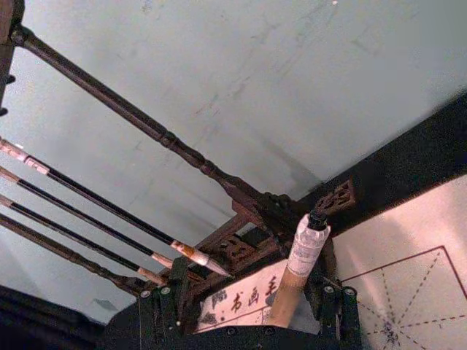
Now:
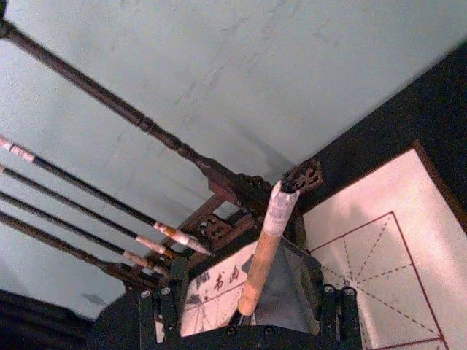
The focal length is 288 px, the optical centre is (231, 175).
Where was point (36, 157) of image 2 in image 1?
[50, 169]
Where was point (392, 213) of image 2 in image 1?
[442, 247]
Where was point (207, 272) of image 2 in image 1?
[224, 290]
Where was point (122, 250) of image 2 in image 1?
[137, 266]
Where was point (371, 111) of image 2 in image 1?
[410, 126]
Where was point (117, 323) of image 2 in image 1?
[129, 332]
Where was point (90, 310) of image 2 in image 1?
[101, 315]
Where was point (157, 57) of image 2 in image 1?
[179, 64]
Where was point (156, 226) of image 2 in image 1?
[173, 245]
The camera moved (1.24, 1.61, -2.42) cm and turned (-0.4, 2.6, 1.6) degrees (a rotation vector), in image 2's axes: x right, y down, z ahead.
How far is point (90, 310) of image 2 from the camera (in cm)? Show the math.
In image 1: (101, 315)
Lens distortion: small
With the camera's turn undone = (101, 315) rotated by (0.4, -2.6, -1.6) degrees = (89, 319)
Shift in y = 319 − 310 = 9 px, too small to triangulate
Estimated depth ≈ 88.8 cm
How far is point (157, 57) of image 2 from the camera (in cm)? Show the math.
In image 1: (179, 64)
Lens distortion: small
With the camera's turn undone = (179, 64) rotated by (0.4, -2.6, -1.6) degrees = (162, 62)
Shift in x = 162 − 157 = 5 px, too small to triangulate
Estimated depth ≈ 32.7 cm
